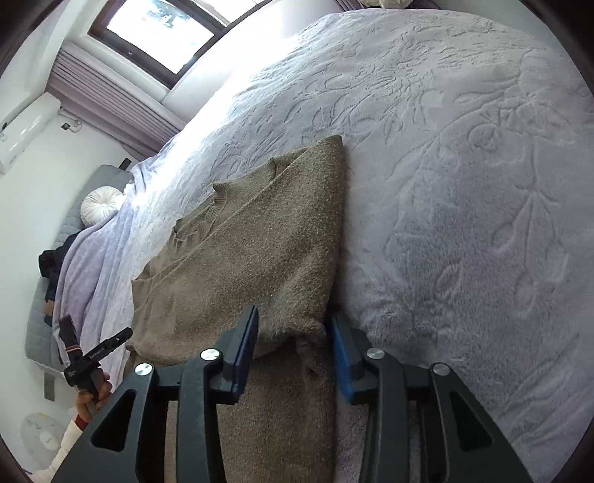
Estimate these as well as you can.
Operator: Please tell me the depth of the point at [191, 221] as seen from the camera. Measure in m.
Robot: 0.322 m
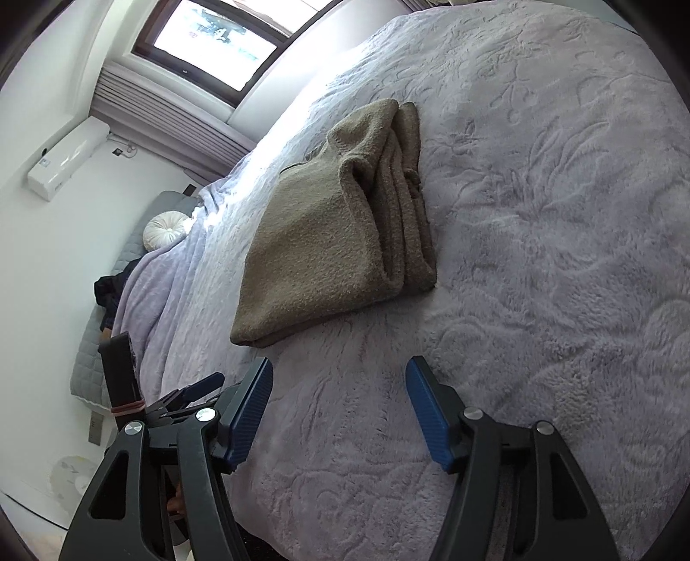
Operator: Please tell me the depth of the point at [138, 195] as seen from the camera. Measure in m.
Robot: 1.610 m
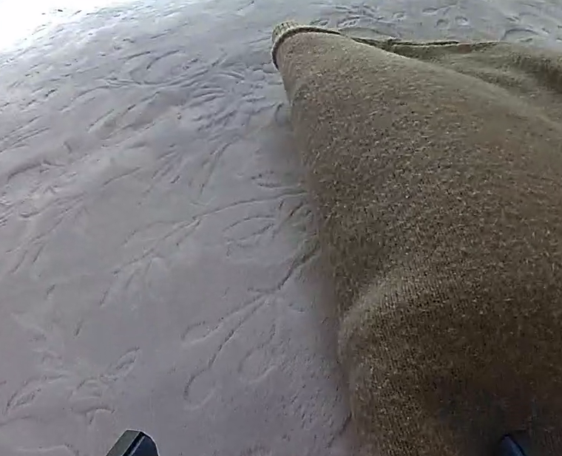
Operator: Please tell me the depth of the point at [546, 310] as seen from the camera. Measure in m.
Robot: 0.098 m
